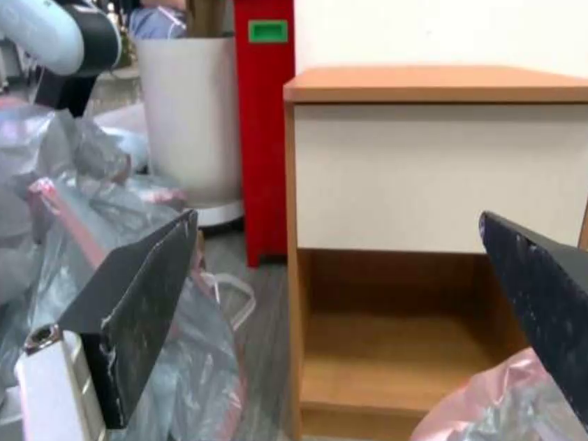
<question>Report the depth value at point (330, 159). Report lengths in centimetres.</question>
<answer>Around 42.5 centimetres</answer>
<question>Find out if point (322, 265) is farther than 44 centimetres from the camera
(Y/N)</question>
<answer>Y</answer>
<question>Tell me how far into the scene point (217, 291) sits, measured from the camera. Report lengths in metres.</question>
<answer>Around 0.897 metres</answer>
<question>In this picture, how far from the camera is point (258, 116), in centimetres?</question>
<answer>Around 89.1 centimetres</answer>
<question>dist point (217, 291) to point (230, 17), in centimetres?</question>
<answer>Around 66.2 centimetres</answer>
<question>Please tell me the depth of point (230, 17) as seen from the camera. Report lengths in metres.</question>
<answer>Around 1.098 metres</answer>
